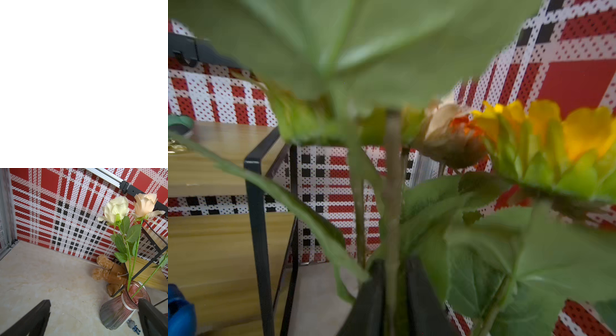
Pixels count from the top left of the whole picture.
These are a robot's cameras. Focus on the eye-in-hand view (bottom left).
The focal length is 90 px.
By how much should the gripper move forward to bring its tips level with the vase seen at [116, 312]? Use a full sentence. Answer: Counting only the direction the gripper points, the vase seen at [116, 312] is ahead of the jaw tips by 159 mm.
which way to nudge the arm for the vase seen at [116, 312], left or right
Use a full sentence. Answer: In this image, the vase seen at [116, 312] sits on the gripper's right.
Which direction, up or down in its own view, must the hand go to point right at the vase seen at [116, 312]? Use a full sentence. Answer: For pointing at the vase seen at [116, 312], the required shift in the wrist image is down.
